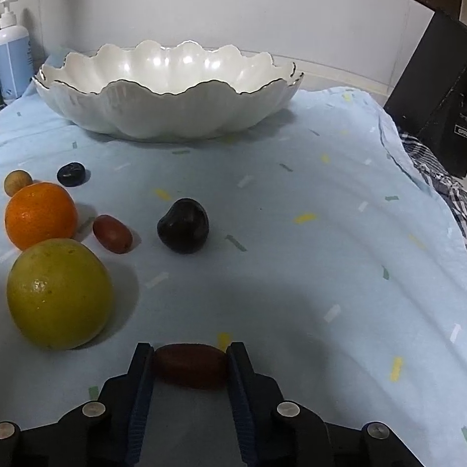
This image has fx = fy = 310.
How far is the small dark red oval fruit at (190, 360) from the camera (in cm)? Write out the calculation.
Actual size ~ 1.7 cm
Endpoints: (190, 343), (190, 387)
Size in the image = 387 - 343 = 44 px
Distance = focal length * actual size / size in the image = 310 * 1.7 / 44 = 12.0 cm
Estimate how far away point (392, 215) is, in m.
0.21
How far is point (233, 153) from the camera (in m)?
0.25
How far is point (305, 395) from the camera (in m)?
0.12
